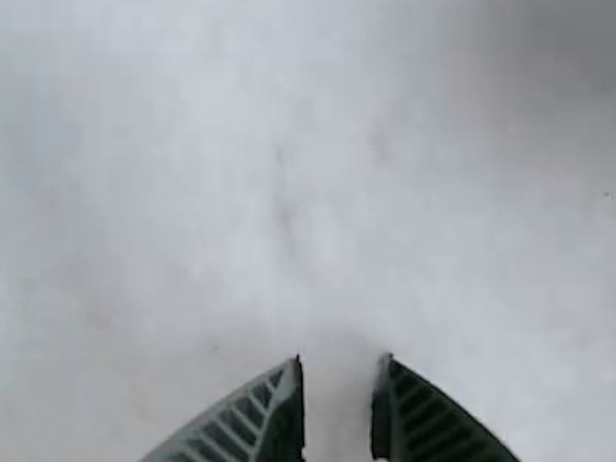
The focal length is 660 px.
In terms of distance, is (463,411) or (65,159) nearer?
(463,411)

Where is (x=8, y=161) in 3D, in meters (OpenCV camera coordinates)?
(-0.070, -0.016, 0.161)

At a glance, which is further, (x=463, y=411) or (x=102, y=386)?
(x=102, y=386)

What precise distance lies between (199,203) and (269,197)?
0.016 m

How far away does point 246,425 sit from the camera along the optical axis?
11.0 centimetres

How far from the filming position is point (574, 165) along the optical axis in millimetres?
123

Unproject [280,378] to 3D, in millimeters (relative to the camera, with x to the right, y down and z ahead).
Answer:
(-6, 29, 130)

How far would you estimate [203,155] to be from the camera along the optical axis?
0.479 ft

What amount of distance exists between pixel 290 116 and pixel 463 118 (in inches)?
1.41

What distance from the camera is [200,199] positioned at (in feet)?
0.478

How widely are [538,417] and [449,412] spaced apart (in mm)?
25

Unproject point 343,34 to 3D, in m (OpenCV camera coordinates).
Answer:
(0.007, -0.040, 0.138)

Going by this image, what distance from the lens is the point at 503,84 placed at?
0.417 ft

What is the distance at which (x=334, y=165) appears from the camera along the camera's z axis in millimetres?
137

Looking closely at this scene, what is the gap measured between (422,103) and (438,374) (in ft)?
0.176

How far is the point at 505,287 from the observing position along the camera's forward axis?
0.126 m

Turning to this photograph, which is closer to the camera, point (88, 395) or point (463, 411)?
point (463, 411)

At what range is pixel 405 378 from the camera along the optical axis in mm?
126

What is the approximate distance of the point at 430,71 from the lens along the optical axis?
0.132 meters

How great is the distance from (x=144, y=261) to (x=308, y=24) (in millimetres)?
62
